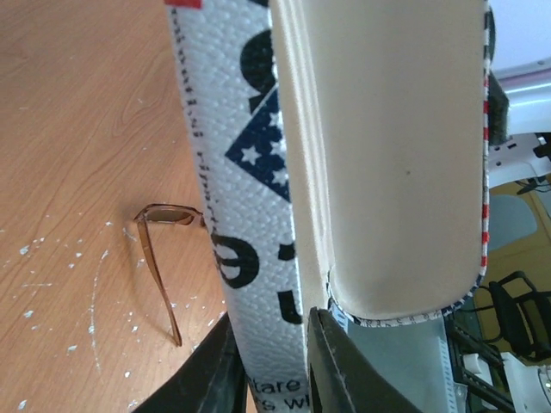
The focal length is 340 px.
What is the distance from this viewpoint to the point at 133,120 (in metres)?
0.432

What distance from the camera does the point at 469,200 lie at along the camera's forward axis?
116mm

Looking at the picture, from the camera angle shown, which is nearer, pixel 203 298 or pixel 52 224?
pixel 52 224

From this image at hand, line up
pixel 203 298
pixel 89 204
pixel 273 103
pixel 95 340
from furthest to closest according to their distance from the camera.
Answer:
pixel 203 298 → pixel 89 204 → pixel 95 340 → pixel 273 103

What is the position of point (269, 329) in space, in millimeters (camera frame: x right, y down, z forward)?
(-1, 24, 67)

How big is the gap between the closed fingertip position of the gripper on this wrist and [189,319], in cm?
31.1

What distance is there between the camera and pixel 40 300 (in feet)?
0.951

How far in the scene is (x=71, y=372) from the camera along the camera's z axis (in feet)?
0.932

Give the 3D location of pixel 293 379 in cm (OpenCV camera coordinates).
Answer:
(0.4, 3.7, 7.2)

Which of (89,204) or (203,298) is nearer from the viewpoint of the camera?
(89,204)

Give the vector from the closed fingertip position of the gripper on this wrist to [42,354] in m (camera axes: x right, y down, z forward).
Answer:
(-0.192, 0.087, 0.181)

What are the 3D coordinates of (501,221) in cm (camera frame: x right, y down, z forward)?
(108.0, 6.6, 157.3)

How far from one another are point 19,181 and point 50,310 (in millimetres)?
125

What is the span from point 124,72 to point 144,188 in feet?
0.569

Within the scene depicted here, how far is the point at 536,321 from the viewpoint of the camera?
2558 millimetres

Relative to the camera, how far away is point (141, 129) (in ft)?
1.427

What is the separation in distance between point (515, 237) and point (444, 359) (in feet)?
3.628

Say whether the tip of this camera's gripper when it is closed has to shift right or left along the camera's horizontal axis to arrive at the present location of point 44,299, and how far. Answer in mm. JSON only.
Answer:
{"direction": "left", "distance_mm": 201}

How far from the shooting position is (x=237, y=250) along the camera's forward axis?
6.1cm

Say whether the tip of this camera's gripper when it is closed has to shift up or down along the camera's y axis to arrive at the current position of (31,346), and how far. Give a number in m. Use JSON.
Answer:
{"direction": "down", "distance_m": 0.079}

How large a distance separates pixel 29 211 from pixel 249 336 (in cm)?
33.0

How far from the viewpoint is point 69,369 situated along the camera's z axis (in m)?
0.284

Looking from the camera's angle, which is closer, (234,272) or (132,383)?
(234,272)

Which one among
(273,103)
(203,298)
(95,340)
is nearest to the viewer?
(273,103)

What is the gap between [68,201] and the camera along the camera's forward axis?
0.337m

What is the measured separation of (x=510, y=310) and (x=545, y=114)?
2948 mm

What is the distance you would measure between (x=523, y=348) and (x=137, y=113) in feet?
10.155
